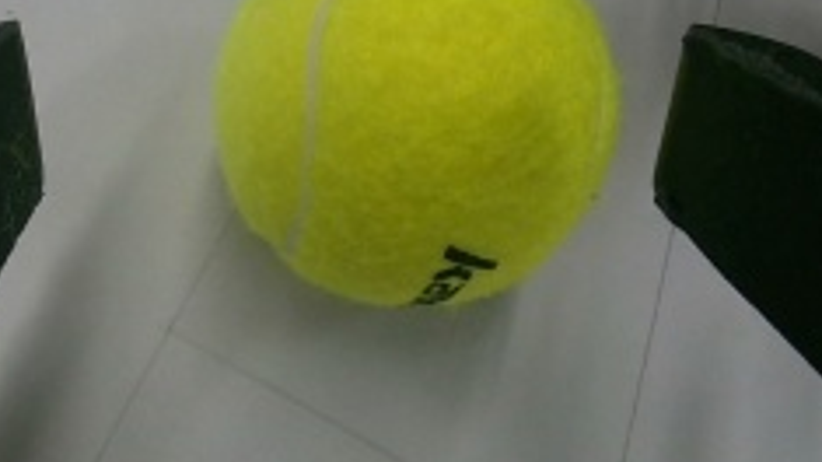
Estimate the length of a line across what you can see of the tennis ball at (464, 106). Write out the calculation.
True size ≈ 6.1 cm
Opposite edges: (215, 106), (617, 106)
Size in the image = 617 − 215 = 402 px
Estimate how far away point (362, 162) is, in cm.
10.2
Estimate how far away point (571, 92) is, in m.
0.106
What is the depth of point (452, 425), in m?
0.146
